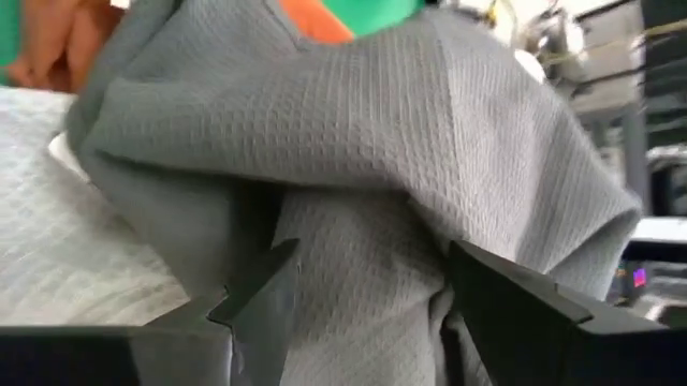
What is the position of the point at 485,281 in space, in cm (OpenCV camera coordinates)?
(3.3, 2.1, 8.3)

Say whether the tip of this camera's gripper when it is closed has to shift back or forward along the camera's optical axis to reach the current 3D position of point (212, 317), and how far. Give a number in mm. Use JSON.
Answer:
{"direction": "back", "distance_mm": 49}

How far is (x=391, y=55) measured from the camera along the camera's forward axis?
0.131 m

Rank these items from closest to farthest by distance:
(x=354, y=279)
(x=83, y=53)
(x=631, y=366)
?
(x=631, y=366), (x=354, y=279), (x=83, y=53)

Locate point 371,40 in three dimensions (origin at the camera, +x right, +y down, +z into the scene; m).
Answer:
(0.009, -0.060, 0.136)

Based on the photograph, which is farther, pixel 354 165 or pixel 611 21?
pixel 611 21

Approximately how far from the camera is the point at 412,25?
5.82 inches

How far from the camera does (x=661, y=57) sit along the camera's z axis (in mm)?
2335

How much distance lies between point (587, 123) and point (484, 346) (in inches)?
120.35

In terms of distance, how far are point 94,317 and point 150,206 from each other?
0.066 m

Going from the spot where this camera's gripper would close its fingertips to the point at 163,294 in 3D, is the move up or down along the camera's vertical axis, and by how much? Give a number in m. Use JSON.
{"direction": "down", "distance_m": 0.031}

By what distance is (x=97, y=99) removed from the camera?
5.66 inches

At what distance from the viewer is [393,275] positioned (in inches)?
4.36

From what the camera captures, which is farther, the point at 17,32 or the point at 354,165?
the point at 17,32

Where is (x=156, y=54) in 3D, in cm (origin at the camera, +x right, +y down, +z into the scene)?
(-7.9, -5.6, 13.9)

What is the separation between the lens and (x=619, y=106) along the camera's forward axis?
7.670 feet

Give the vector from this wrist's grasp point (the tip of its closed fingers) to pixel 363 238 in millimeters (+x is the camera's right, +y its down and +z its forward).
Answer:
(-6, -4, 4)

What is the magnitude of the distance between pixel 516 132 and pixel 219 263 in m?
0.140

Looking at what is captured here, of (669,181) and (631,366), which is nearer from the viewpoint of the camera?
(631,366)

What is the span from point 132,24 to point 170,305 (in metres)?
0.130

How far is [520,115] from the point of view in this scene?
0.524 feet

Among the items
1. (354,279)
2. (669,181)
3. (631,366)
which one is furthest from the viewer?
(669,181)

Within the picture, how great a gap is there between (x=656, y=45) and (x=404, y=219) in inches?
126.71

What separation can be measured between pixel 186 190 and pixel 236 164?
0.111ft

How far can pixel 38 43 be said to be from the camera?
0.170m

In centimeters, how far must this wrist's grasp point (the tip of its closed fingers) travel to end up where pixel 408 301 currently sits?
1.9

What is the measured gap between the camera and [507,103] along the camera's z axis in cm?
15.5
